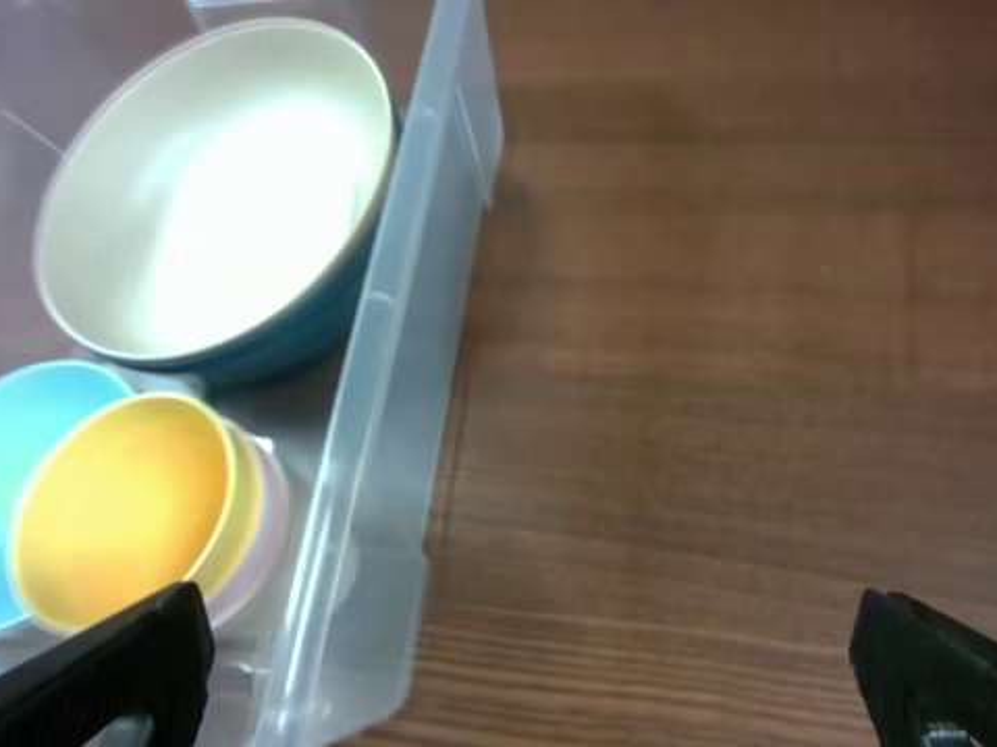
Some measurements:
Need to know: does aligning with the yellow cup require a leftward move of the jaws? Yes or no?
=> Yes
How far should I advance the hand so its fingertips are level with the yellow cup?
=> ~10.8 centimeters
